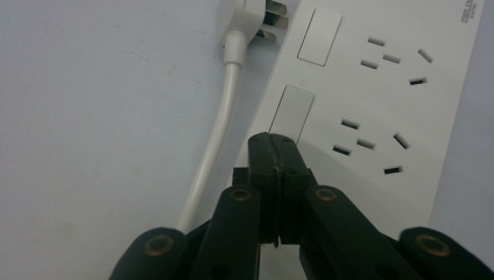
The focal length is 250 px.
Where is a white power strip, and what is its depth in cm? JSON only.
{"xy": [360, 99], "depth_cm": 11.6}
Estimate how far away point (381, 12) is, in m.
0.124
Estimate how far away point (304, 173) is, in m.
0.074
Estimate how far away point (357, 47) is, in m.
0.121
